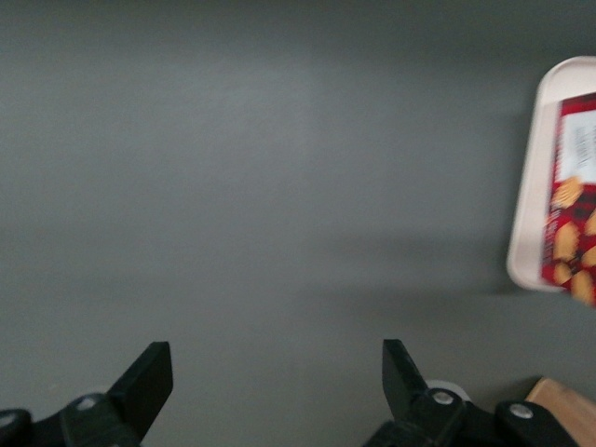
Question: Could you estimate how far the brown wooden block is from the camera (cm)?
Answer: Roughly 42.8 centimeters

